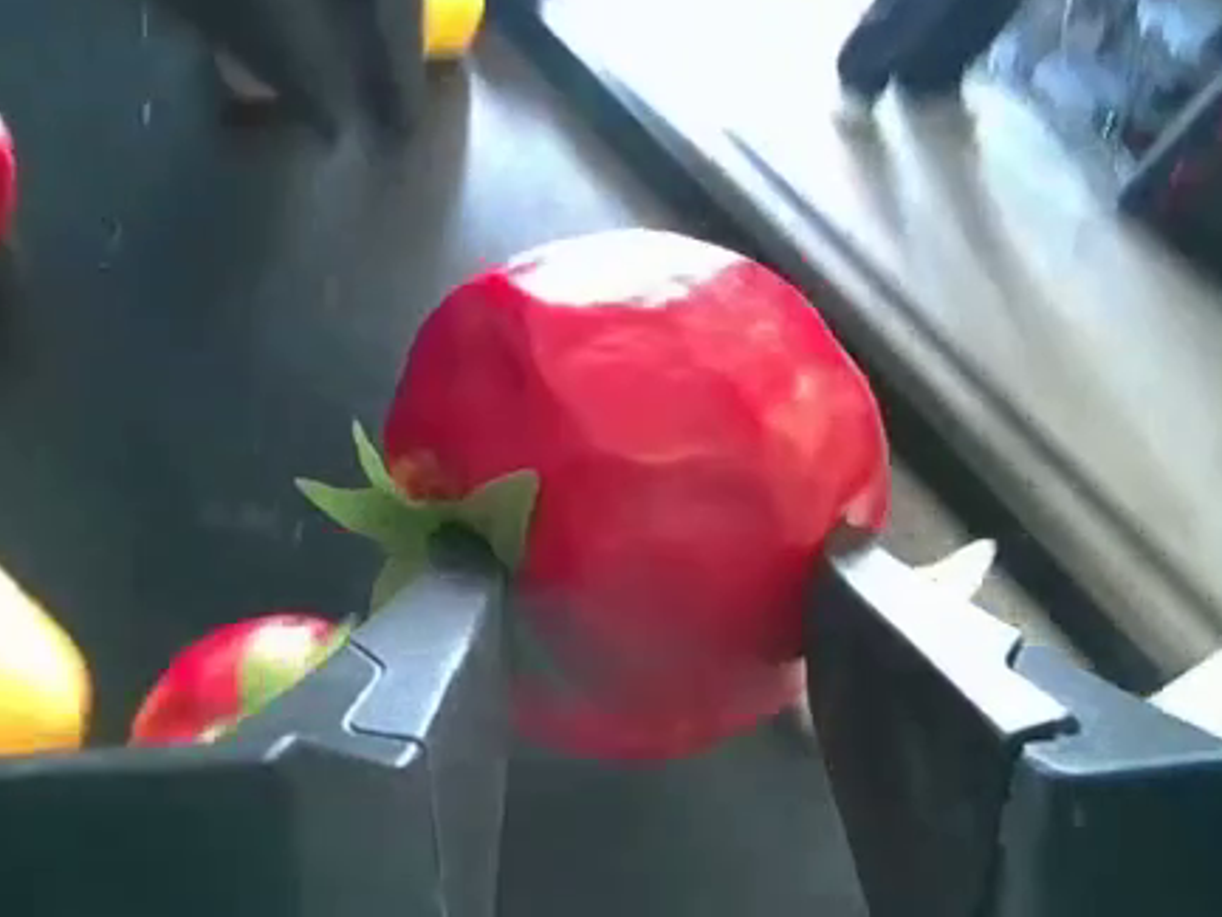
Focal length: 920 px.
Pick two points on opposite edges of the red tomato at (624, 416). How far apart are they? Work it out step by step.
True span ≈ 6.0 cm
Endpoints: (539, 250), (775, 712)
Span in the image = √((775 - 539)² + (712 - 250)²) = 519 px
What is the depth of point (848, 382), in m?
0.105
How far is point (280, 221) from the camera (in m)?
0.371
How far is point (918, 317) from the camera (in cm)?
196.9
